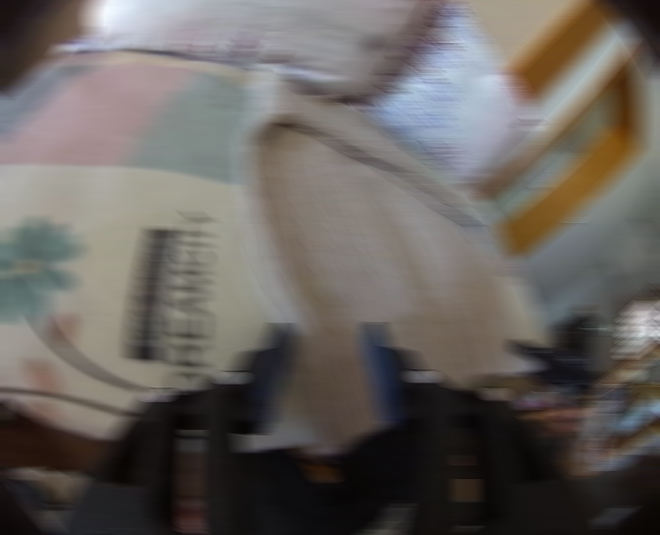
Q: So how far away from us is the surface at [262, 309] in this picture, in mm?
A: 128 mm
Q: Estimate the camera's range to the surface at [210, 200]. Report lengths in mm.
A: 146 mm
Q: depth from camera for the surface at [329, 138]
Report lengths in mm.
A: 274 mm
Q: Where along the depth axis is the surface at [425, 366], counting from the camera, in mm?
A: 160 mm
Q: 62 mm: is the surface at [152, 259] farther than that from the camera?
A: yes
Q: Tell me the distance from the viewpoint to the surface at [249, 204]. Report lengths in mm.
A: 147 mm
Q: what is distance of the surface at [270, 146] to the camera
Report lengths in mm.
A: 199 mm
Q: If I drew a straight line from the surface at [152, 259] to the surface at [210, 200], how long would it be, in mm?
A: 57 mm
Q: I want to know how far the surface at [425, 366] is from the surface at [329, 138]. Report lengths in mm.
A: 262 mm
